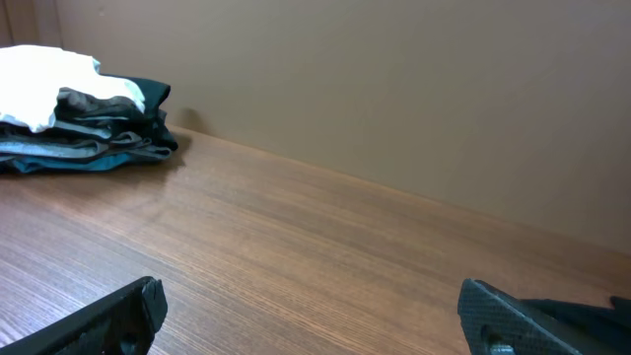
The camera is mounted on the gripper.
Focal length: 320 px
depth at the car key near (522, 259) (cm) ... Not in the image.
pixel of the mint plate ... Mint plate not found.
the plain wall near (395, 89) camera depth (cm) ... 57
